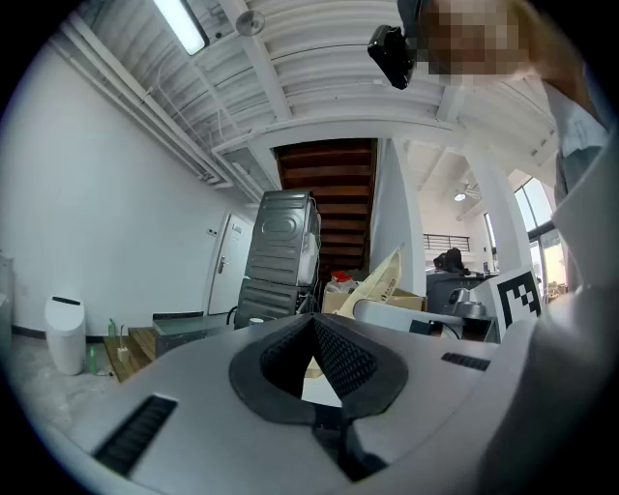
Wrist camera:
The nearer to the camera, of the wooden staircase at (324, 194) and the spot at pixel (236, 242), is the wooden staircase at (324, 194).
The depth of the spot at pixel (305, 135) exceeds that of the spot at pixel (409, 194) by 0.4 m.
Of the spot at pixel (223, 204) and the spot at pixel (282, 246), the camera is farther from the spot at pixel (223, 204).
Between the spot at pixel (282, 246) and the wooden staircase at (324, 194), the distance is 1.2 m.
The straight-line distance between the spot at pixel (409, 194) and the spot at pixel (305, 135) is 1.2 m.
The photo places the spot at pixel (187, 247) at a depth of 1.9 m.
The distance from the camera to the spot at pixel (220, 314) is 2.5 m.
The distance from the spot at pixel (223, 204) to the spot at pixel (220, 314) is 2.2 m.
